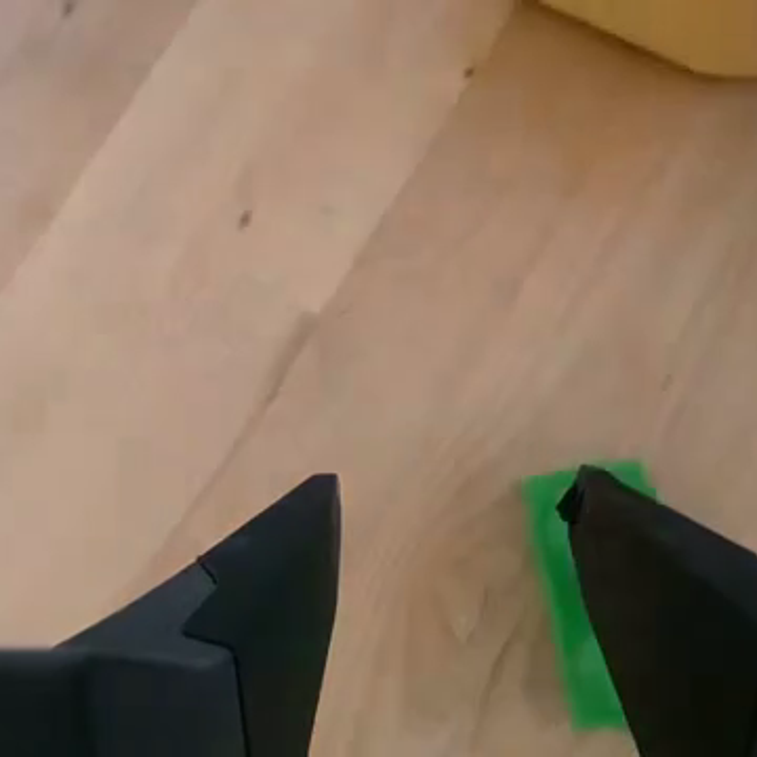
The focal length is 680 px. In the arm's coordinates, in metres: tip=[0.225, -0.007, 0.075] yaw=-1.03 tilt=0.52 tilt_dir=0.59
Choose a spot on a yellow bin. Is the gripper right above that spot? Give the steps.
Yellow bin: at (730, 38)
Spot straight below the gripper: (438, 503)
Offset right in the picture ≈ 0.078 m
Offset up in the picture ≈ 0.121 m
Picture right, in the arm's axes = (cos(yaw), sin(yaw)) = (cos(-1.03), sin(-1.03)) = (0.515, -0.857)
Picture up, in the arm's axes = (-sin(yaw), cos(yaw)) = (0.857, 0.515)
Move = offset right × picture right + offset up × picture up = 0.078 × (0.515, -0.857) + 0.121 × (0.857, 0.515) = (0.144, -0.005) m
Target = tip + move = (0.225, -0.007) + (0.144, -0.005) = (0.369, -0.012) m
Distance to move = √(0.144² + (-0.005)²) = 0.144 m
Lined up (within 0.02 m)? 0.144 ≥ 0.02, so no
